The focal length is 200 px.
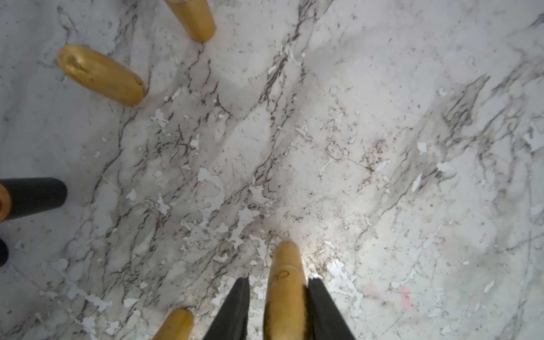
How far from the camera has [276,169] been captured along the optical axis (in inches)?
5.07

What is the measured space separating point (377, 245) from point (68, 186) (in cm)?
19.9

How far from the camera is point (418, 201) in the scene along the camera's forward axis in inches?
5.18

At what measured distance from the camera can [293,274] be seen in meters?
0.092

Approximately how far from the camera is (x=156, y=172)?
0.419 ft

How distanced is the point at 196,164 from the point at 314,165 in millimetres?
74

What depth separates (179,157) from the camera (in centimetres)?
12.8

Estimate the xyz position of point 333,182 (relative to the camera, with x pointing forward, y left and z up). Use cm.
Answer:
(13.0, -4.0, -0.8)

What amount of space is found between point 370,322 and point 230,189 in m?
0.126

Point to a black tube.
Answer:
(30, 197)

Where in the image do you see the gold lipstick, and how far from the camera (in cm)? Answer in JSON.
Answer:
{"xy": [285, 287], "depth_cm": 8.4}

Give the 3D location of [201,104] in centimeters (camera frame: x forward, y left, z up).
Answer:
(12.6, 4.3, 3.8)

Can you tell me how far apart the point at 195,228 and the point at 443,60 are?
7.37 inches

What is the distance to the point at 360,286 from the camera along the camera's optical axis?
0.438 ft

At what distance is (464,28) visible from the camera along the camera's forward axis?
127 mm

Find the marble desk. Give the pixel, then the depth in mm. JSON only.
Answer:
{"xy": [391, 112], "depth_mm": 128}

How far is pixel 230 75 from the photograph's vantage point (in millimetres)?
126
